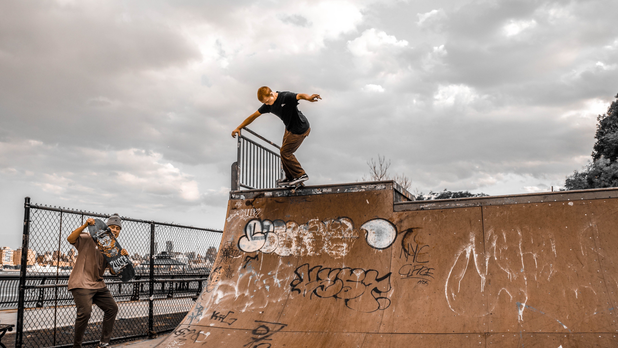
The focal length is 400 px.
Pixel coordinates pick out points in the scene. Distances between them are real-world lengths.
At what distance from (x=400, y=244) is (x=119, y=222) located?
3.79m

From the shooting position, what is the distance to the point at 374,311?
4925mm

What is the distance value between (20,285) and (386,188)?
195 inches

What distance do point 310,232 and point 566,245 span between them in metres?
3.32

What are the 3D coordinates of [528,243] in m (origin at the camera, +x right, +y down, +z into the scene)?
(2.70, 0.86, 4.96)

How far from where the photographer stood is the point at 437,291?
489 cm

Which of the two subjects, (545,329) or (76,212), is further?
(76,212)

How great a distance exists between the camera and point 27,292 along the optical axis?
13166mm

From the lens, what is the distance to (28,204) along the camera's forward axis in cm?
489

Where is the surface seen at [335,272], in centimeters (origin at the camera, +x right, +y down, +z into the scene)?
(37, 136, 554)

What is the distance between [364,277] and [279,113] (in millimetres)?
3027

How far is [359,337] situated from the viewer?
182 inches

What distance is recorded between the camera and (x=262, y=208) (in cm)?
674

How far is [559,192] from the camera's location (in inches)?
201

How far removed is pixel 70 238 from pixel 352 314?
3.62 meters

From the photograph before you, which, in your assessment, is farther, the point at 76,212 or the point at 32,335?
the point at 32,335

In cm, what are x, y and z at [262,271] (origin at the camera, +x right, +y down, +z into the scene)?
(-69, 144, 594)

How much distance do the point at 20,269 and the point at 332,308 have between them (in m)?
3.82

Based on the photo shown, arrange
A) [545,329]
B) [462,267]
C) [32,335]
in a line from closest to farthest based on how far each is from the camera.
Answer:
[545,329] < [462,267] < [32,335]

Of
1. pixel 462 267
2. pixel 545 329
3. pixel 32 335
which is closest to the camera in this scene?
pixel 545 329

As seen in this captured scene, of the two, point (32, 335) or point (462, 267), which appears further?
point (32, 335)

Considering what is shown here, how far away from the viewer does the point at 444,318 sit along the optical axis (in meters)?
4.57

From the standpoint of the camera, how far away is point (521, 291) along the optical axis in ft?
15.0
